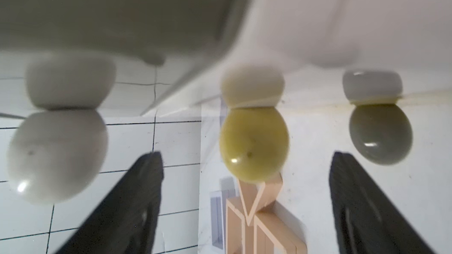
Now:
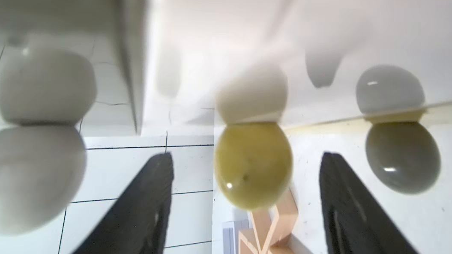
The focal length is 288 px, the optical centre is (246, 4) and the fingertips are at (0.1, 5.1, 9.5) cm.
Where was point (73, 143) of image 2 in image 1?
[96, 124]
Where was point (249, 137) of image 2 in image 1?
[252, 120]
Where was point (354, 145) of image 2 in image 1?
[336, 122]
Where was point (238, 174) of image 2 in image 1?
[242, 151]
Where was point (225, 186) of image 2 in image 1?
[229, 162]
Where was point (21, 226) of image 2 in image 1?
[55, 196]
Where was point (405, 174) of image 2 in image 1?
[383, 148]
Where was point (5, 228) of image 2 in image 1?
[41, 199]
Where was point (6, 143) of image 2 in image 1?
[38, 125]
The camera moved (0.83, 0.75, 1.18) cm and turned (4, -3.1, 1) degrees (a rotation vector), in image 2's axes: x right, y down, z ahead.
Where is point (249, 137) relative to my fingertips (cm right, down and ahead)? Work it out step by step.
In image 1: (252, 120)
Lens distortion: small
Corrected for the turn = (252, 120) rotated by (-4, 3.1, -1) degrees = (270, 144)
Shift in x = 270 - 249 = 21 px
Pixels from centre = 270 - 246 = 24 px
Depth = (focal length * move right - pixels from centre * move ahead) / shift = (288 * 0.83 - 24 * 1.18) / 21 = (239.04 - 28.32) / 21 = 210.72 / 21 = 10.0 cm
Right of the camera ≈ 0.1 cm
Down from the camera ≈ 4.3 cm
Offset = (right, down, depth) - fingertips = (0.1, 4.3, 10.0) - (0.1, 5.1, 9.5) = (0.0, -0.8, 0.5) cm
Between the fingers? maybe
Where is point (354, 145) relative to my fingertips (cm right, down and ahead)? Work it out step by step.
In image 1: (336, 122)
Lens distortion: small
Corrected for the turn = (336, 122) rotated by (-4, 3.1, -1) degrees = (359, 147)
Shift in x = 359 - 354 = 5 px, too small to triangulate
Depth ≈ 20.2 cm
Right of the camera ≈ 7.7 cm
Down from the camera ≈ 9.2 cm
Offset = (right, down, depth) - fingertips = (7.7, 9.2, 20.2) - (0.1, 5.1, 9.5) = (7.6, 4.1, 10.7) cm
Between the fingers? no
